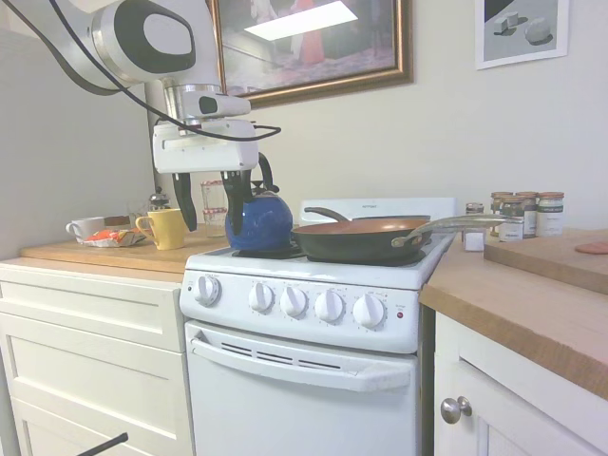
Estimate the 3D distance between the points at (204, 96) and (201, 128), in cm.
4.9
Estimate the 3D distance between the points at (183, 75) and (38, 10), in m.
0.176
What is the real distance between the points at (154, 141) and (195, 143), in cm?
9.1
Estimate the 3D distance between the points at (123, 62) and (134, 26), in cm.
4.6
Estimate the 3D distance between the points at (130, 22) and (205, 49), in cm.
11.8
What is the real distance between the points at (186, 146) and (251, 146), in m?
0.115
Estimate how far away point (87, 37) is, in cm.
46.4
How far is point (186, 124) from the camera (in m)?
0.557
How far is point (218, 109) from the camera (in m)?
0.516
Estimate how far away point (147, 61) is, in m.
0.457
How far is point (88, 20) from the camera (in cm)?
46.7
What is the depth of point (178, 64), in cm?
48.6
